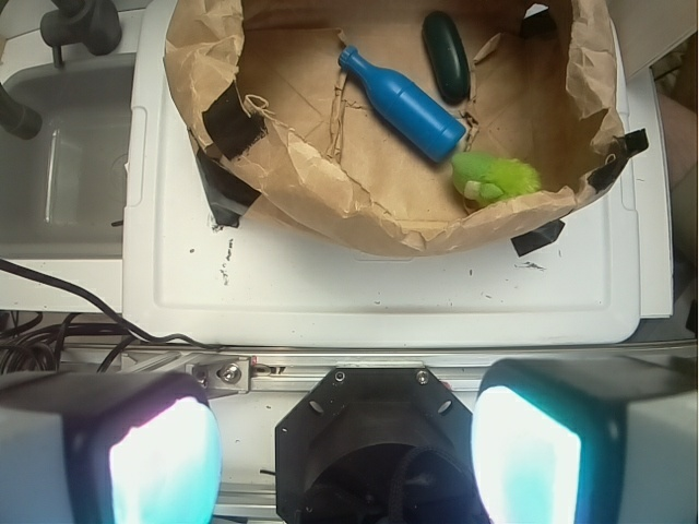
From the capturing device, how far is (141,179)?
0.944 ft

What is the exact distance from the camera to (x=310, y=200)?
0.165m

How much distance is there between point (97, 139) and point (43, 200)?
0.257 feet

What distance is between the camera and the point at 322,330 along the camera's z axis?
0.909ft

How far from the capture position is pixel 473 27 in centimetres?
27.0

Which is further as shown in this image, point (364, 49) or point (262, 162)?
point (364, 49)

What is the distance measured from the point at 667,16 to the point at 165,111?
0.402 meters

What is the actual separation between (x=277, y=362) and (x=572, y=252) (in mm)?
249

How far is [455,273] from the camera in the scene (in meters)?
0.278

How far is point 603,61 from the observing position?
17.0 cm

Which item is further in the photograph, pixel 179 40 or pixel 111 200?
pixel 111 200

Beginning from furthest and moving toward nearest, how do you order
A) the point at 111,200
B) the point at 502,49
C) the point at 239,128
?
the point at 111,200, the point at 502,49, the point at 239,128

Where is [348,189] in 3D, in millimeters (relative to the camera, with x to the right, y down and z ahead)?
(8, -35, 161)

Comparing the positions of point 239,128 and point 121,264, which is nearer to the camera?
point 239,128

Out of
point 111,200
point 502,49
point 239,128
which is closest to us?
point 239,128

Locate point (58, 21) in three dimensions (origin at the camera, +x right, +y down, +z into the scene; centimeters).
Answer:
(-23.0, -20.7, 26.9)

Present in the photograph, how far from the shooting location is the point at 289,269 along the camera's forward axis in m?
0.280

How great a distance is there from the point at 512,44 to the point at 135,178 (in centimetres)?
31.9

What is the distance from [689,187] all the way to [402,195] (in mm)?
266

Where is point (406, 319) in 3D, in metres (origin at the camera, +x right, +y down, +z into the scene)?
(0.057, 0.040, 0.277)

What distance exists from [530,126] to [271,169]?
224mm

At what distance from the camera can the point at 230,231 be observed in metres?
0.283

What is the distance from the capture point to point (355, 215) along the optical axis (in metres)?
0.161
